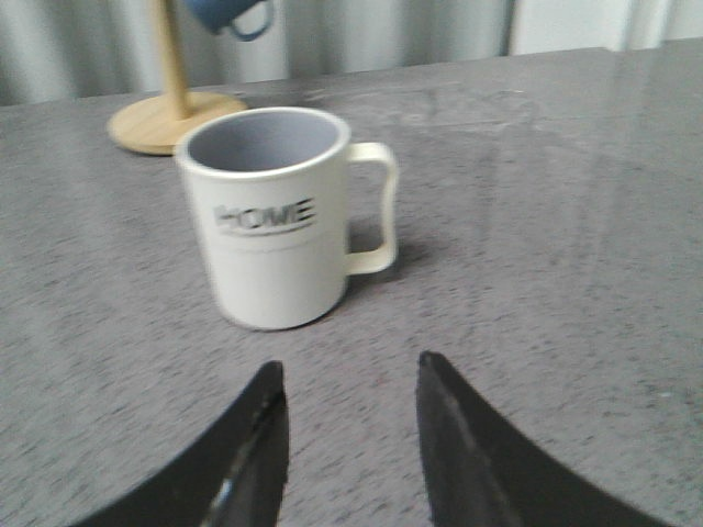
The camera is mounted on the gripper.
**Question:** How big is the gap between the gripper tips and the cup at 297,180 (inches)? Roughly is fine. Leave out the unit.
**Answer:** 5

